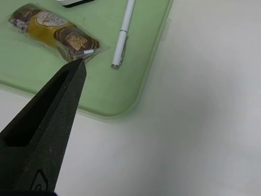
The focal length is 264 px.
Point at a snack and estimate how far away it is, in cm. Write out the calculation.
Position in the image: (54, 31)
Edges: (47, 45), (63, 18)
Size in pixels = √((63 − 47)² + (45 − 18)²) = 31 px
Actual size ≈ 3.8 cm
Depth = focal length × actual size / size in pixels = 264 × 3.8 / 31 = 32.4 cm
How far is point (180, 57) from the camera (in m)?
0.308
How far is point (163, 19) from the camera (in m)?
0.324
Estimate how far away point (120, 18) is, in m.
0.334
